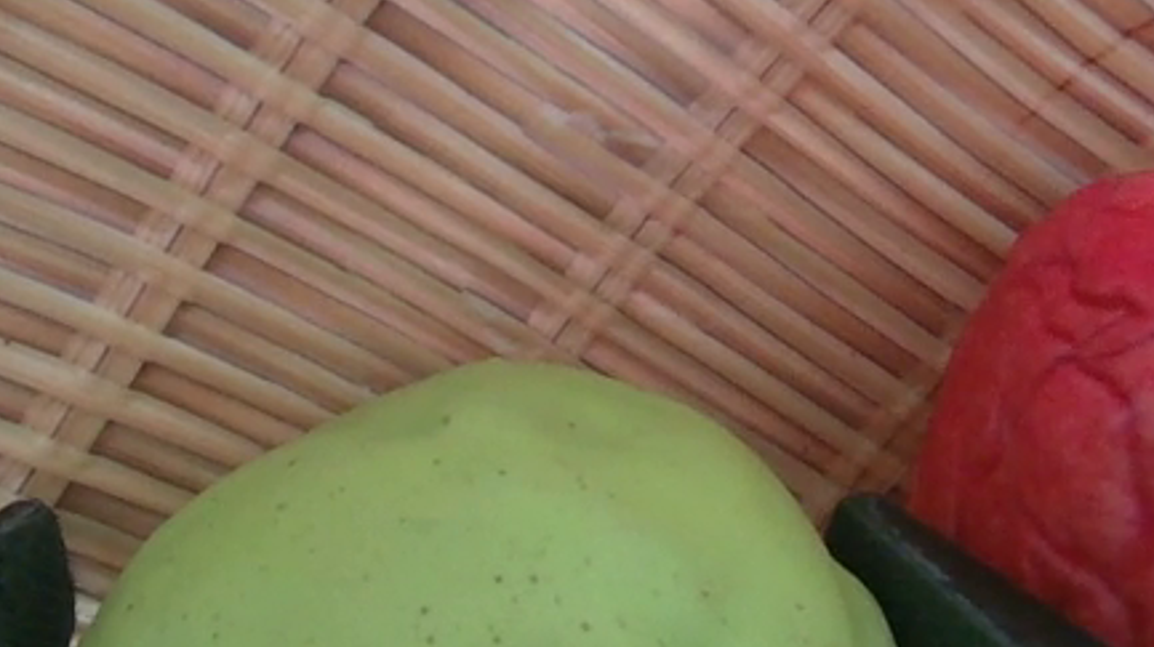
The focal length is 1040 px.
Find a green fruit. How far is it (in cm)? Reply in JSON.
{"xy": [491, 627], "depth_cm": 6.6}
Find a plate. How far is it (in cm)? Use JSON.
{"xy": [385, 41], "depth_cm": 9.0}
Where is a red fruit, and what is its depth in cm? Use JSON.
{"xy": [1134, 414], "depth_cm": 6.9}
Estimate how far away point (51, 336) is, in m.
0.091
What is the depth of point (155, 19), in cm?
8.4
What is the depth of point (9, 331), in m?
0.089
